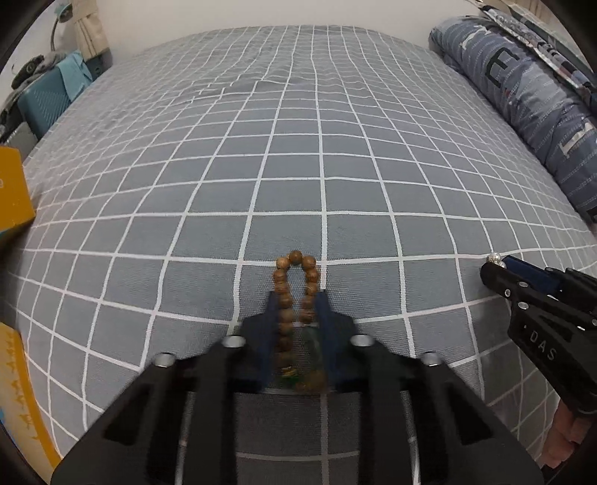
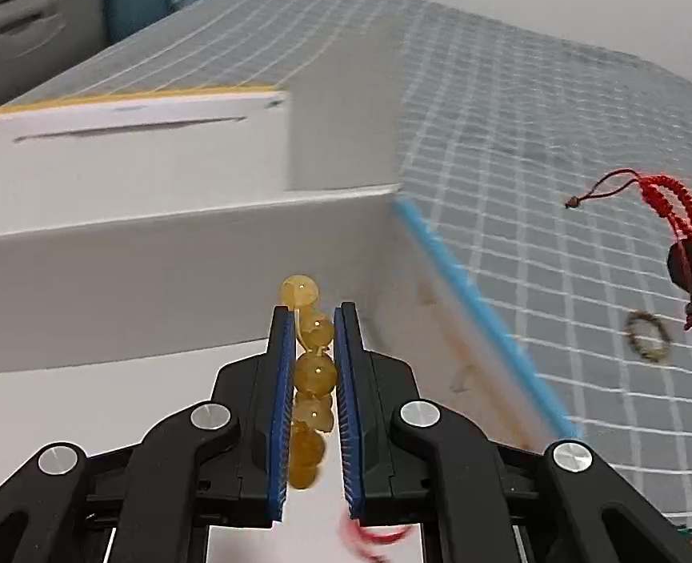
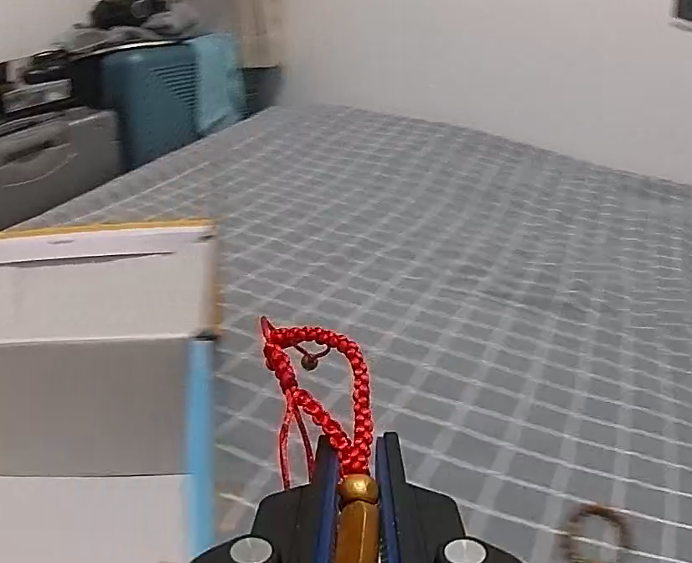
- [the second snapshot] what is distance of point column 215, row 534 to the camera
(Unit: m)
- ~0.248 m
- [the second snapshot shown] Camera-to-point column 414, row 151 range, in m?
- ~0.635 m
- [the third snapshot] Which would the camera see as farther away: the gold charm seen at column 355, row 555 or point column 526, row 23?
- point column 526, row 23
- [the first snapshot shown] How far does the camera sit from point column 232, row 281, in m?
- ~0.125 m
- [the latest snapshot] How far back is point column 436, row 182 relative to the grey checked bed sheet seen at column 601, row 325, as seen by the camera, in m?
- ~0.373 m
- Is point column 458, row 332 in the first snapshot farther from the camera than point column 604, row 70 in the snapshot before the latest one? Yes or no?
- no
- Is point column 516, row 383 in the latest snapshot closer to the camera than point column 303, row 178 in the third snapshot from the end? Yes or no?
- no
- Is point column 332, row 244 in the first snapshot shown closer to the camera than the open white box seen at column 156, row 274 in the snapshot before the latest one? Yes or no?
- yes
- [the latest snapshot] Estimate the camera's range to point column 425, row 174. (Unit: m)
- ~0.982 m
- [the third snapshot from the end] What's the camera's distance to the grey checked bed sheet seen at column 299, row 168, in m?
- ~0.183 m
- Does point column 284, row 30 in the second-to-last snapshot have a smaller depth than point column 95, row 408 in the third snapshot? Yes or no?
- no
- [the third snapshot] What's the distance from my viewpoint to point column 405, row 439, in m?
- ~0.394 m
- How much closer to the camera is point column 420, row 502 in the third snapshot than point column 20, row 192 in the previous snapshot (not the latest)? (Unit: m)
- 0.315 m
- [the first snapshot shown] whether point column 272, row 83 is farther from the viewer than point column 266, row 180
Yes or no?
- yes
